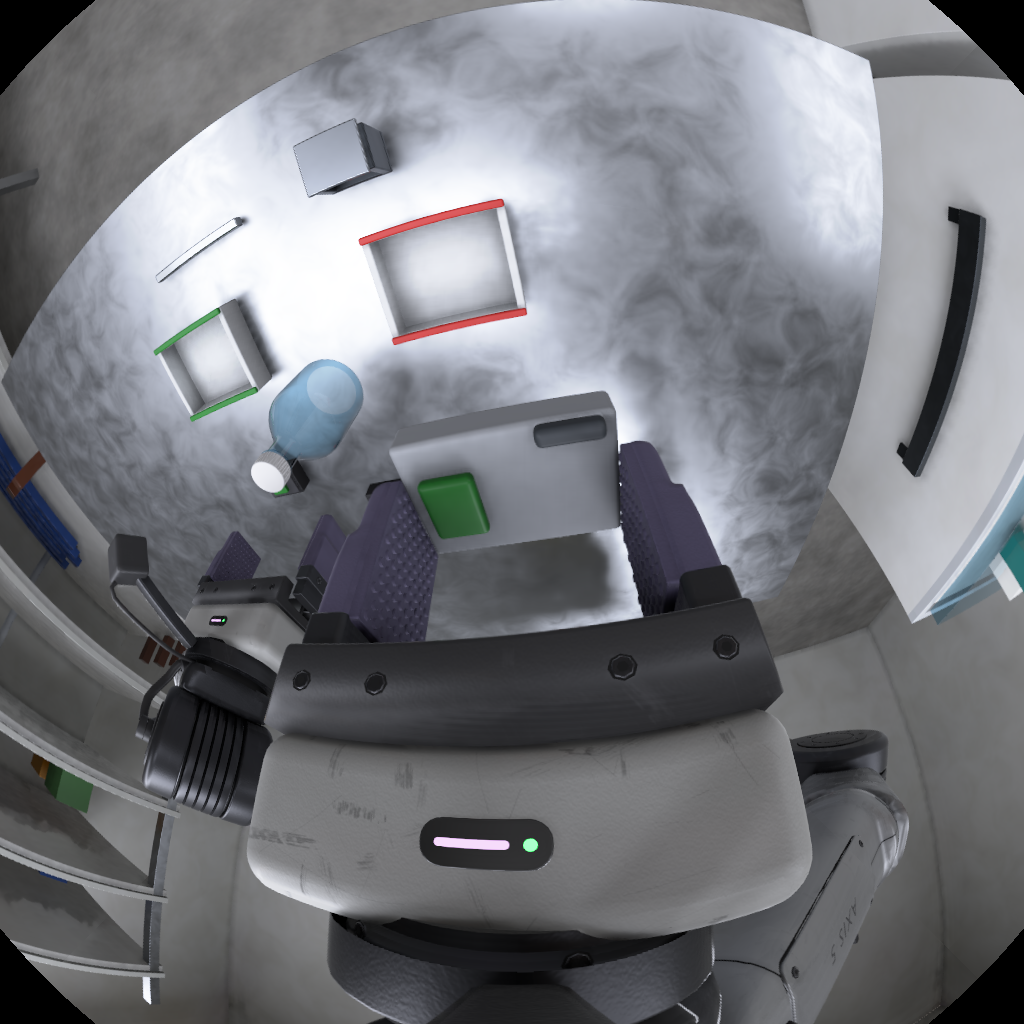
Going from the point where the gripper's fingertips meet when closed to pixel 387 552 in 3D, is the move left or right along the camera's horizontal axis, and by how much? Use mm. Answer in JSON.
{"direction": "left", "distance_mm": 36}

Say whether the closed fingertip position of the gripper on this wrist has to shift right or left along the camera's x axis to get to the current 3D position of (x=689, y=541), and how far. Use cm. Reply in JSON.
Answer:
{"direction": "right", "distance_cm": 3.7}

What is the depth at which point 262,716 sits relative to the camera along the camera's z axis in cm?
19.1

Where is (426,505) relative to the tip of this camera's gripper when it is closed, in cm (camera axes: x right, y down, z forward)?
(-2.9, 0.0, -0.9)

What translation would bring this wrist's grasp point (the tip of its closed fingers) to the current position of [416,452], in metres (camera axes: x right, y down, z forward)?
(-0.030, -0.016, -0.017)

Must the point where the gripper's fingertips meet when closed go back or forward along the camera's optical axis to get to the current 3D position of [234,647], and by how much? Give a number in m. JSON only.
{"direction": "forward", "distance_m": 0.057}

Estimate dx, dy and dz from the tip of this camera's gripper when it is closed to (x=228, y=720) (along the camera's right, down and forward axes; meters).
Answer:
(-0.167, 0.123, 0.037)

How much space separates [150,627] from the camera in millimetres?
1721

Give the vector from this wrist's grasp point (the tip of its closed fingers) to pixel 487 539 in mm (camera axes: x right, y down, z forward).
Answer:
(-11, 12, 8)

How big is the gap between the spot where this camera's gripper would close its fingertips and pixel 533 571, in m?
0.547

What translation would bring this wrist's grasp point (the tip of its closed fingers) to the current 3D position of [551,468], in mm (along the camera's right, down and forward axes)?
(10, -11, -13)

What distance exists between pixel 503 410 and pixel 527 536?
4.5 cm

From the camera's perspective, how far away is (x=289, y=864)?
0.039 metres

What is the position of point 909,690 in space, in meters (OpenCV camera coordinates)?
(3.527, 1.584, 1.991)

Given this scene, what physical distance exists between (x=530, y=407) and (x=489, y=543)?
0.051 metres

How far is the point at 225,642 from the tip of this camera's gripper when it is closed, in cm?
20.5

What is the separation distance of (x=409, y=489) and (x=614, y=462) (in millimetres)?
64

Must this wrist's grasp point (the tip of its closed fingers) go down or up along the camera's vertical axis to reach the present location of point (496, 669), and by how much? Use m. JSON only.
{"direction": "down", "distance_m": 0.028}

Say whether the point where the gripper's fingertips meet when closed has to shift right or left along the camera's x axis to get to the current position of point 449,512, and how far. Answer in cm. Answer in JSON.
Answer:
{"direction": "left", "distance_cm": 2.2}

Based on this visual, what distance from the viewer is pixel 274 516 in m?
0.581
